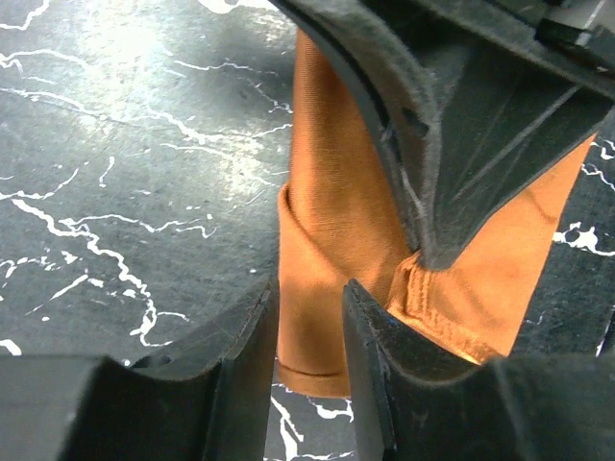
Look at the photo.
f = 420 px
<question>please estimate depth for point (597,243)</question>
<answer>That's 7.1 inches.</answer>
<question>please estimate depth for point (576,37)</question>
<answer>That's 3.1 inches.</answer>
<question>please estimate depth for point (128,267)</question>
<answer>That's 7.1 inches.</answer>
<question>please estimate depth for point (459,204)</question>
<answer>That's 5.3 inches.</answer>
